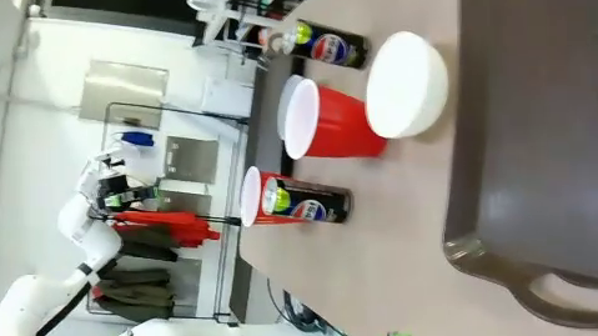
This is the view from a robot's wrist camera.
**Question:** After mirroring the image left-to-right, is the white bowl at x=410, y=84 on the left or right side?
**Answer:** left

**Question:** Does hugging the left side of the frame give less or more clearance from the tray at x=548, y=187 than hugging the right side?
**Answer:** more

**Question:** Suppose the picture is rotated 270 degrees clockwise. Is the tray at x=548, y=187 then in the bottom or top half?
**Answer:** top

